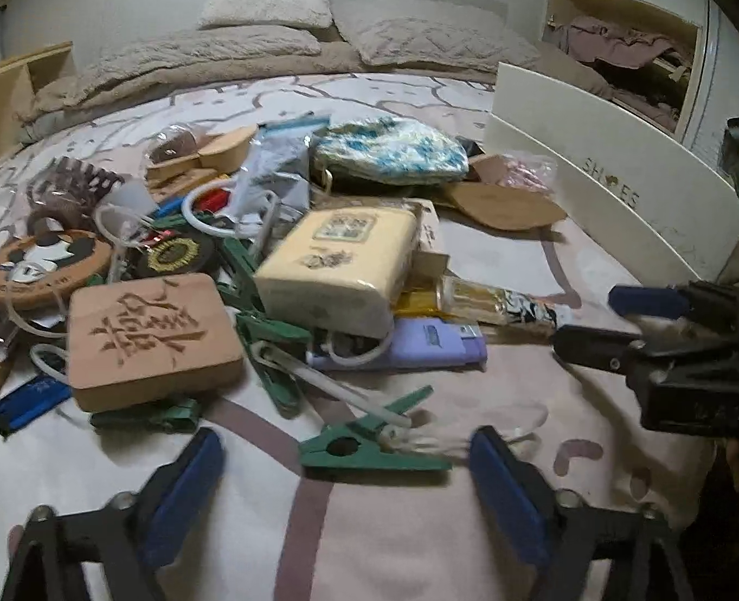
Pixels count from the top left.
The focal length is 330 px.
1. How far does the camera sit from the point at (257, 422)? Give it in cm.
About 11.5 cm from the camera.
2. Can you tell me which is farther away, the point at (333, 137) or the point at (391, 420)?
I'd go with the point at (333, 137).
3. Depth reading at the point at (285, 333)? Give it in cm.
12.7 cm from the camera.
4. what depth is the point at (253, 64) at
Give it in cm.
It's about 62.4 cm away.
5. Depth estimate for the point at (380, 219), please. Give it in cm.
Roughly 14.6 cm.
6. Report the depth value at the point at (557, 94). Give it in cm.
About 23.2 cm from the camera.
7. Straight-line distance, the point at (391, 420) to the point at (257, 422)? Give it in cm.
roughly 5.0 cm
